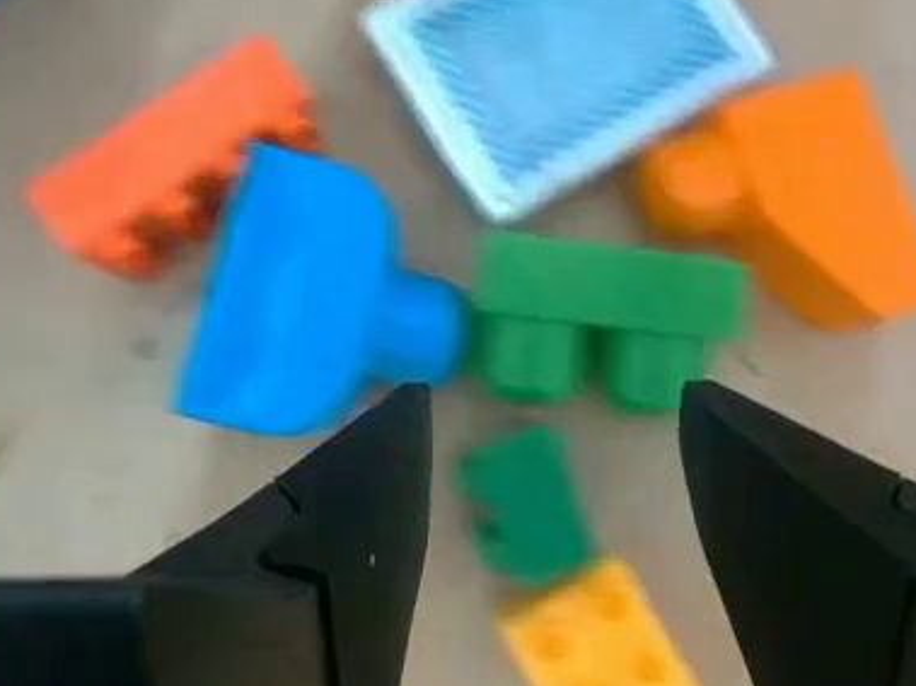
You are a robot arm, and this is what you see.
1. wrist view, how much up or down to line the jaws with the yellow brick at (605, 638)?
8.0 cm down
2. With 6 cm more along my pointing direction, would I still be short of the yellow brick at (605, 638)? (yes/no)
no
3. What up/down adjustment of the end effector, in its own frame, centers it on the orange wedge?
0.9 cm up
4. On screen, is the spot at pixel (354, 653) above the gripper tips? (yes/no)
no
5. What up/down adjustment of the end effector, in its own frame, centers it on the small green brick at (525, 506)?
4.9 cm down
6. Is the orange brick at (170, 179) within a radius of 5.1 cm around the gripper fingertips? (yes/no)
no
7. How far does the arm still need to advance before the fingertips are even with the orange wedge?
8.8 cm
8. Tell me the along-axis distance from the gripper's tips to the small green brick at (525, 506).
4.4 cm
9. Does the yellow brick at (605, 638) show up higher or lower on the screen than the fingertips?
lower
